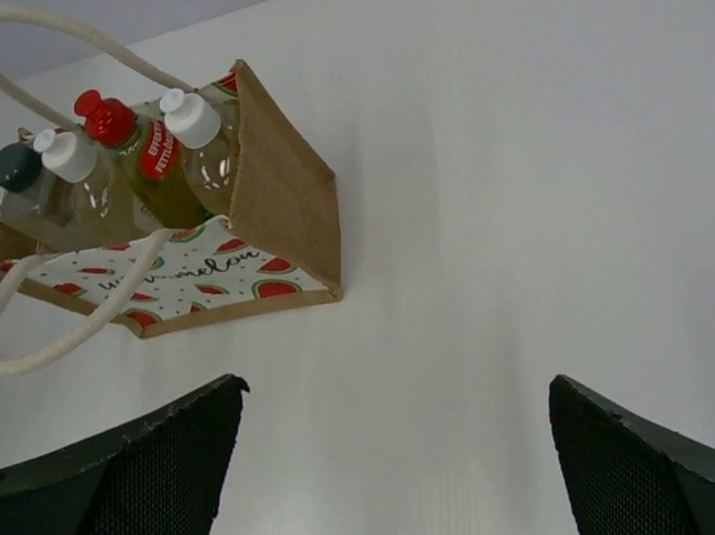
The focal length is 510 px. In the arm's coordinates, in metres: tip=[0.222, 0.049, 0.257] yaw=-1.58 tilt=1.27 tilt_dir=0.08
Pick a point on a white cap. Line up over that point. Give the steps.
White cap: at (191, 119)
Going straight down, the gripper lands at: (497, 463)
Error right in the image ≈ -0.156 m
Error up in the image ≈ 0.199 m
Image right, in the arm's axes = (cos(yaw), sin(yaw)) = (cos(-1.58), sin(-1.58)) = (-0.009, -1.000)
Image up, in the arm's axes = (-sin(yaw), cos(yaw)) = (1.000, -0.009)
Move = error right · image right + error up · image up = -0.156 · (-0.009, -1.000) + 0.199 · (1.000, -0.009) = (0.200, 0.154) m
New position = tip + move = (0.222, 0.049) + (0.200, 0.154) = (0.422, 0.203) m
Length of the move = √(0.200² + 0.154²) = 0.252 m
Lined up to begin with (within 0.02 m)? 0.252 ≥ 0.02, so no
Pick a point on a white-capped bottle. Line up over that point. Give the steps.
White-capped bottle: at (208, 141)
Going straight down, the gripper lands at: (497, 463)
Error right in the image ≈ -0.155 m
Error up in the image ≈ 0.194 m
Image right, in the arm's axes = (cos(yaw), sin(yaw)) = (cos(-1.58), sin(-1.58)) = (-0.009, -1.000)
Image up, in the arm's axes = (-sin(yaw), cos(yaw)) = (1.000, -0.009)
Move = error right · image right + error up · image up = -0.155 · (-0.009, -1.000) + 0.194 · (1.000, -0.009) = (0.195, 0.153) m
New position = tip + move = (0.222, 0.049) + (0.195, 0.153) = (0.417, 0.202) m
Length of the move = √(0.195² + 0.153²) = 0.248 m
Lined up to begin with (within 0.02 m)? 0.248 ≥ 0.02, so no
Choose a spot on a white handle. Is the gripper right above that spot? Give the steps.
White handle: at (5, 366)
Going straight down, the gripper lands at: (497, 463)
Error right in the image ≈ -0.245 m
Error up in the image ≈ 0.041 m
Image right, in the arm's axes = (cos(yaw), sin(yaw)) = (cos(-1.58), sin(-1.58)) = (-0.009, -1.000)
Image up, in the arm's axes = (-sin(yaw), cos(yaw)) = (1.000, -0.009)
Move = error right · image right + error up · image up = -0.245 · (-0.009, -1.000) + 0.041 · (1.000, -0.009) = (0.043, 0.245) m
New position = tip + move = (0.222, 0.049) + (0.043, 0.245) = (0.265, 0.294) m
Length of the move = √(0.043² + 0.245²) = 0.249 m
Lined up (within 0.02 m)? 0.249 ≥ 0.02, so no
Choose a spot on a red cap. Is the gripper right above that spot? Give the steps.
Red cap: at (111, 121)
Going straight down, the gripper lands at: (497, 463)
Error right in the image ≈ -0.205 m
Error up in the image ≈ 0.197 m
Image right, in the arm's axes = (cos(yaw), sin(yaw)) = (cos(-1.58), sin(-1.58)) = (-0.009, -1.000)
Image up, in the arm's axes = (-sin(yaw), cos(yaw)) = (1.000, -0.009)
Move = error right · image right + error up · image up = -0.205 · (-0.009, -1.000) + 0.197 · (1.000, -0.009) = (0.199, 0.203) m
New position = tip + move = (0.222, 0.049) + (0.199, 0.203) = (0.421, 0.252) m
Length of the move = √(0.199² + 0.203²) = 0.284 m
Lined up (within 0.02 m)? 0.284 ≥ 0.02, so no
